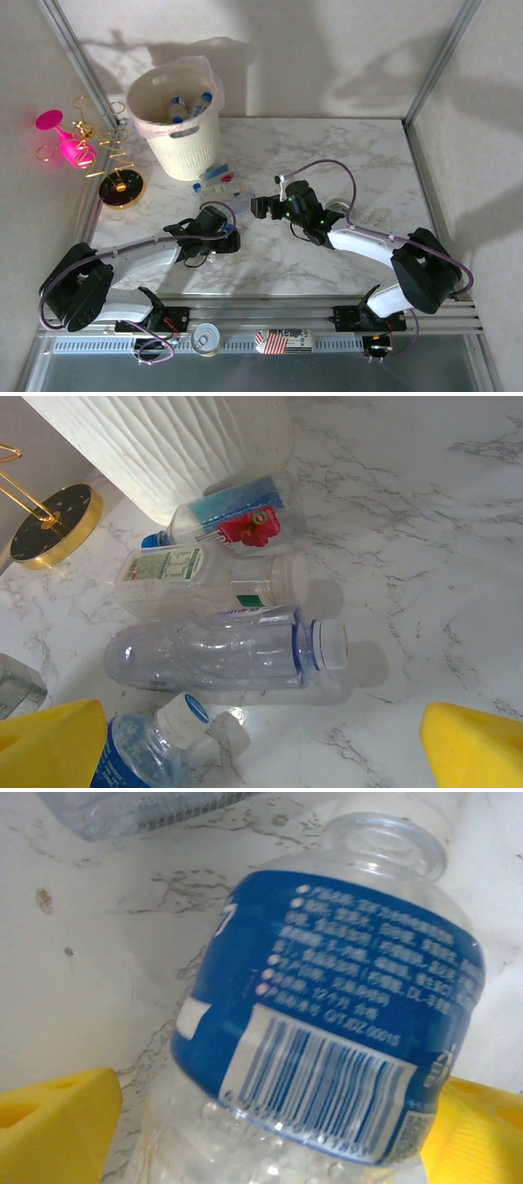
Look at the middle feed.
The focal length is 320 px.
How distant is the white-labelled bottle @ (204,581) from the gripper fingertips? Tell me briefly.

Looks like 16.4 cm.

